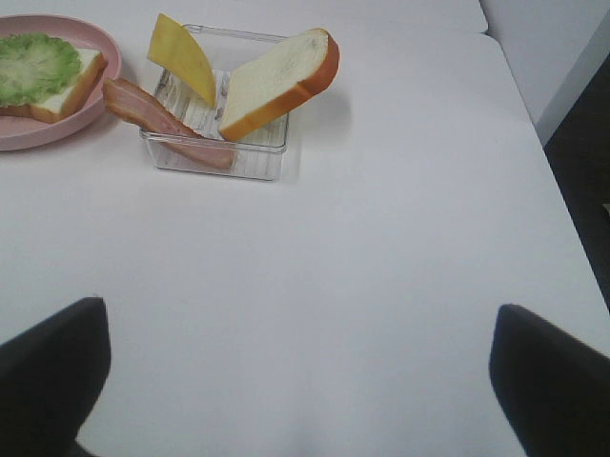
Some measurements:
Suppose the reddish-brown bacon strip is slid to the left in the camera's view while the gripper stays still. Relative to the gripper, is the reddish-brown bacon strip moving toward it or away from it?
[A] toward it
[B] away from it
B
If the photo were rotated a quarter turn clockwise, would the yellow cheese slice at [174, 49] end up nearer the bottom or top?
[A] bottom
[B] top
B
If this image were projected onto a thin translucent screen, which side of the yellow cheese slice at [174, 49] would the bread slice at [299, 67] seem to be on, right or left, to someone standing behind the screen?
[A] left
[B] right
A
To look directly at the reddish-brown bacon strip, should a person sharing the camera's viewpoint turn left or right?
[A] left
[B] right
A
